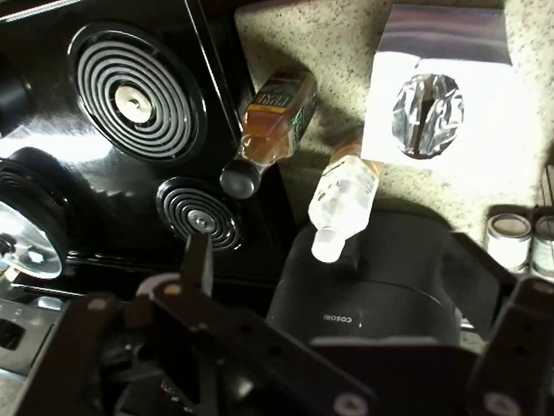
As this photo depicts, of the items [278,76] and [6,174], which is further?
[6,174]

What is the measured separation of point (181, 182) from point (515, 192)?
0.497 m

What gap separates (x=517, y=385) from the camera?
77 millimetres

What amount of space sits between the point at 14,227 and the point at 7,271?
1.032 ft

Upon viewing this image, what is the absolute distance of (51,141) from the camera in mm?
759

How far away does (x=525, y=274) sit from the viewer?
615 millimetres

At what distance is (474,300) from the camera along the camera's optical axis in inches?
5.59

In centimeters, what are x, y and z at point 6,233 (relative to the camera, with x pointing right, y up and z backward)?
(-58.2, -5.4, -87.3)

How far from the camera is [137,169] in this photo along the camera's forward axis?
28.67 inches

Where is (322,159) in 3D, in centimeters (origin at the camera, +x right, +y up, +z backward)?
(6.8, 7.4, -64.9)

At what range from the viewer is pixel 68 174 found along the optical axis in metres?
0.806

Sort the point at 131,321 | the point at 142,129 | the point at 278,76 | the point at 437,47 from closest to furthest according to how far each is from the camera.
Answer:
1. the point at 131,321
2. the point at 437,47
3. the point at 278,76
4. the point at 142,129

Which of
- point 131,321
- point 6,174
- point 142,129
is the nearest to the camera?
point 131,321

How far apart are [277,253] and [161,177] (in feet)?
0.793

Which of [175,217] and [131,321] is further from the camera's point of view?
[175,217]

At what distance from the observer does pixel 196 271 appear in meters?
0.127

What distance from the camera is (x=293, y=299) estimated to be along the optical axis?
0.579 meters

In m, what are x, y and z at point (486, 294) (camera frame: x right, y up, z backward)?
(0.064, -0.027, -0.135)

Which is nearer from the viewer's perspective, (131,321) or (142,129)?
(131,321)

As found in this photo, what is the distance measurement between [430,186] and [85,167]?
1.976ft

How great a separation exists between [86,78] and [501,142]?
0.577 m

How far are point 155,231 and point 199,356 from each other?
0.779 m

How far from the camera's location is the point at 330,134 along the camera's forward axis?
61.6cm
